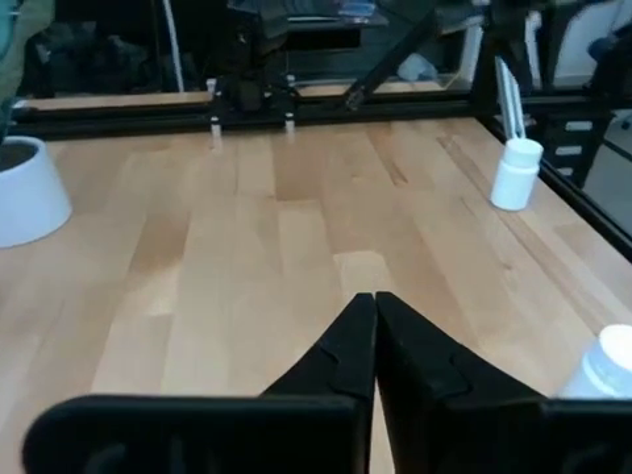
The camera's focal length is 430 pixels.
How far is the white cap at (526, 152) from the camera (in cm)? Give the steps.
Real size ≈ 3.7 cm
Edge pixels: (503, 152), (541, 152)
Size in pixels = 541 − 503 = 38 px
Depth = focal length × real size ÷ size in pixels = 430 × 3.7 ÷ 38 = 41.9 cm
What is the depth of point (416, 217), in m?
0.459
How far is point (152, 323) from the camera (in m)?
0.337
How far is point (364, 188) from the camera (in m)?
0.505
